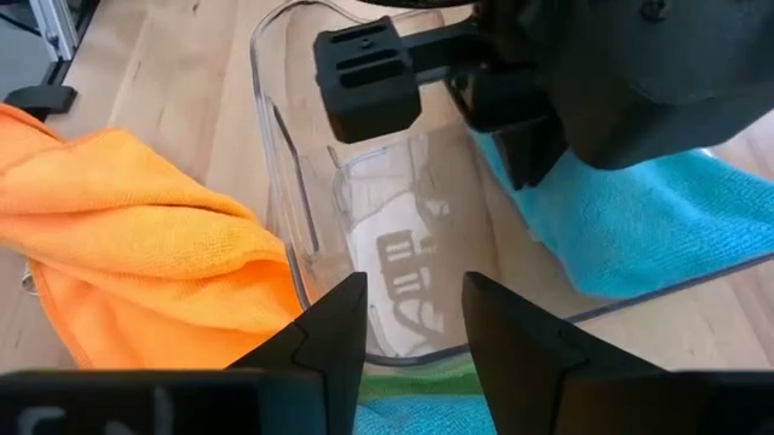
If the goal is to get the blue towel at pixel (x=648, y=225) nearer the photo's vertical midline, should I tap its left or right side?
Right.
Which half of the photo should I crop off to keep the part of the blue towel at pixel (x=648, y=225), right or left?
Left.
